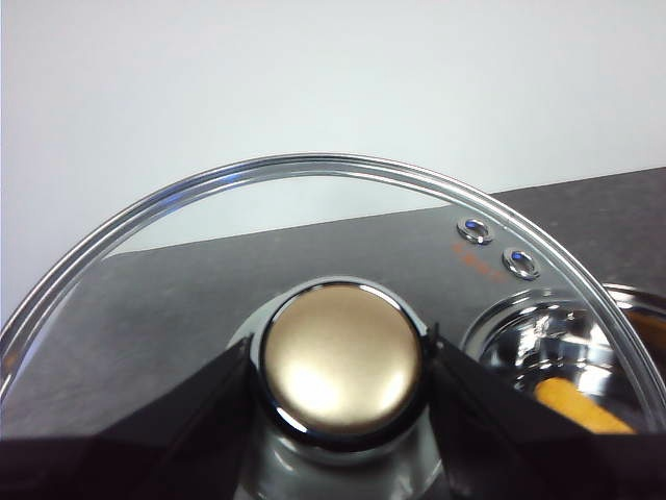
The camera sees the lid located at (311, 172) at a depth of 201 millimeters.
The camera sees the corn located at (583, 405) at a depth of 405 millimeters.
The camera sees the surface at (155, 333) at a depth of 684 millimeters.
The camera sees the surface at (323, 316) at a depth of 111 millimeters.
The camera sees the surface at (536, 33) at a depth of 711 millimeters.
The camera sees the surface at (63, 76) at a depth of 689 millimeters.
